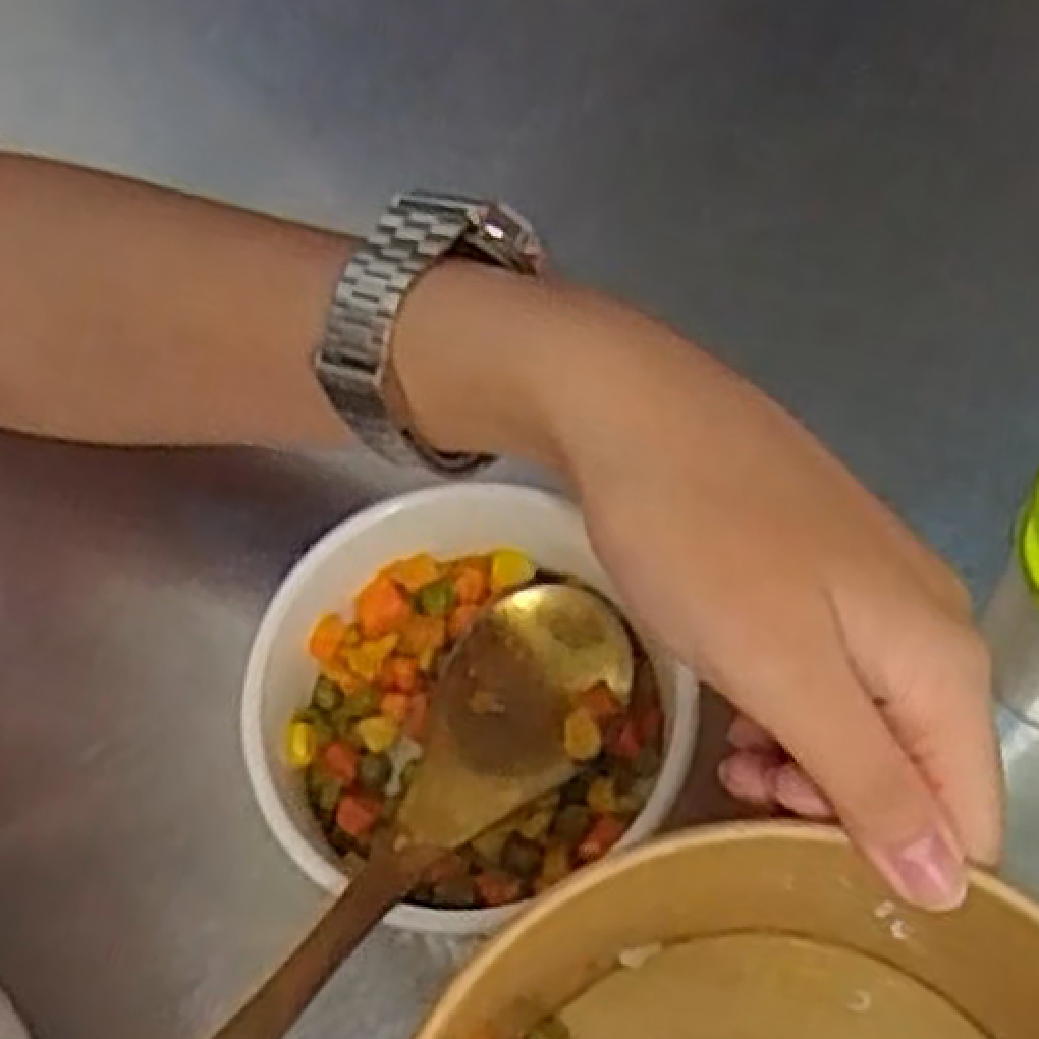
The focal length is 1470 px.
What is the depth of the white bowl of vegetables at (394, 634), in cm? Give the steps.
Edges: (240, 711), (699, 711)
Actual size ≈ 10.4 cm
Size in the image = 699 − 240 = 459 px
Depth = focal length × actual size / size in the image = 1470 × 10.4 / 459 = 33.3 cm
